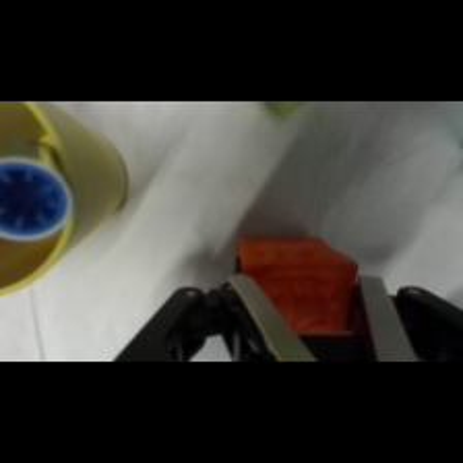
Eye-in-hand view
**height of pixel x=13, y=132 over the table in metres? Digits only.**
0.016

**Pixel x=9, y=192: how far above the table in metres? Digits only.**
0.103

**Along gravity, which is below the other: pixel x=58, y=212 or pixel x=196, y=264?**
pixel x=196, y=264

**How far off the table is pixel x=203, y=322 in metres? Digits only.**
0.070

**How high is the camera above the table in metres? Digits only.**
0.164

